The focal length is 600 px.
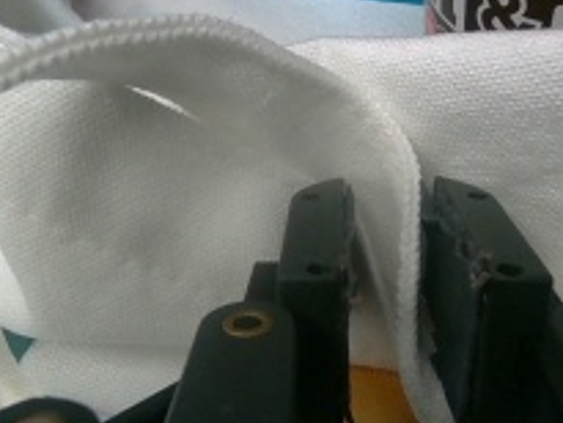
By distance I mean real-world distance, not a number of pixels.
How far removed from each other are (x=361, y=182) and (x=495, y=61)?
0.091 ft

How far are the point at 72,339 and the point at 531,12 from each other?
0.327 ft

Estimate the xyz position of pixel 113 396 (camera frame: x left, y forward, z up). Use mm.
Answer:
(28, 104, -31)

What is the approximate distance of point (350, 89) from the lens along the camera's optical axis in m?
0.084

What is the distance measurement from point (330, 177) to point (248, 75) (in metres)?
0.023

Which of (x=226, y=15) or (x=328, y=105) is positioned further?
(x=226, y=15)

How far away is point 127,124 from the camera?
0.088 meters

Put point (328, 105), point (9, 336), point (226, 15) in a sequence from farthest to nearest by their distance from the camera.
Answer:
point (226, 15)
point (9, 336)
point (328, 105)

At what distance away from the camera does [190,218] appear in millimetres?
104

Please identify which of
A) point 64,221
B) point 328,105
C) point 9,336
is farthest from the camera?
point 9,336

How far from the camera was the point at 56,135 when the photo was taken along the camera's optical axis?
8.5cm

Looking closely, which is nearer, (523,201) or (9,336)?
(523,201)

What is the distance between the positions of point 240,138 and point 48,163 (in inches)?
1.08

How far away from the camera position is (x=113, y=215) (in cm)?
10.8

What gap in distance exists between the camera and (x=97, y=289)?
0.363 ft

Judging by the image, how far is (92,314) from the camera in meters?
0.112

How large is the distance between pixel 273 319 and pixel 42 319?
60 millimetres

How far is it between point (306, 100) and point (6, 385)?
7.7cm

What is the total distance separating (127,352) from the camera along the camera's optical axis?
0.105 m

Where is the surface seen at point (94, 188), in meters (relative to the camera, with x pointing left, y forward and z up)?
(0.028, 0.094, 0.004)

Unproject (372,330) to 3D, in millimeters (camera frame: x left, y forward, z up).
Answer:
(-15, 97, -19)

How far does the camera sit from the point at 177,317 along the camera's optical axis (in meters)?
0.098

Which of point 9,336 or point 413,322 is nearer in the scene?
point 413,322
